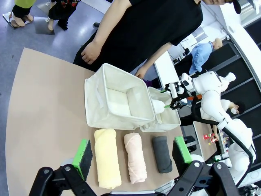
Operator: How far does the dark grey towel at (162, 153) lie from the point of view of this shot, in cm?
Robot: approximately 72.6 centimeters
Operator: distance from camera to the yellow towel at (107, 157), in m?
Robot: approximately 0.472 meters
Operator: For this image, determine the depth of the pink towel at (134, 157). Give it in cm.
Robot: approximately 57.3 centimeters
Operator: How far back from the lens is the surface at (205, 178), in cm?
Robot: approximately 8.1 centimeters
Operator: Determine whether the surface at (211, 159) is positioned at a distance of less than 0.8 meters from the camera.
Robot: no
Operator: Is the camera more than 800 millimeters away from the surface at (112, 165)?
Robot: no
